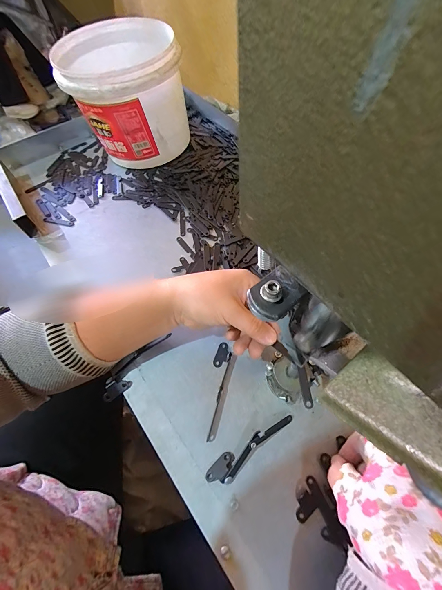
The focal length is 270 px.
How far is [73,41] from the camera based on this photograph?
1.389 ft

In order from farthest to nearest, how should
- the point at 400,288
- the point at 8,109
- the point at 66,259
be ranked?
the point at 8,109, the point at 66,259, the point at 400,288

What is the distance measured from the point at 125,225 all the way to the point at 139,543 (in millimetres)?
474

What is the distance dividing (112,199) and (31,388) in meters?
0.306

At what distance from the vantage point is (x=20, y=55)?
1.675 metres

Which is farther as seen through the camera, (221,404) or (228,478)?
(221,404)

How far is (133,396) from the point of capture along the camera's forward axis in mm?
312

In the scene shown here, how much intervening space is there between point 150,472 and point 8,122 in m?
2.358

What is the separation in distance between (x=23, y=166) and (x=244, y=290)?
0.515 metres

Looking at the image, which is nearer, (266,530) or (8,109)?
(266,530)

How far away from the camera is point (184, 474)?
0.274 meters

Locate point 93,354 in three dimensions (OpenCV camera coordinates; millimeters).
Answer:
(-125, 58, 285)

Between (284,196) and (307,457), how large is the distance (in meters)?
0.280

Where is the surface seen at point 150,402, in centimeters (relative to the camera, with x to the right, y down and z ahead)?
(-7.3, 11.3, 30.6)

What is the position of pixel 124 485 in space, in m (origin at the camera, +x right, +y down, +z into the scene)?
(-0.166, 0.330, 0.513)

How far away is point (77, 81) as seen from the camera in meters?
0.368

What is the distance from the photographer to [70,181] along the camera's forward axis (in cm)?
49.0

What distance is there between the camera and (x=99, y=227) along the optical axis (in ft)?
1.418

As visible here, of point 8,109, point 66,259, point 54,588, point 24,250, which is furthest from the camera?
point 8,109

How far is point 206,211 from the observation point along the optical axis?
1.410 ft

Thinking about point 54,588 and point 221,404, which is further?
point 221,404

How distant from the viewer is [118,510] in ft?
1.251

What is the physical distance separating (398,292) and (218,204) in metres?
0.406
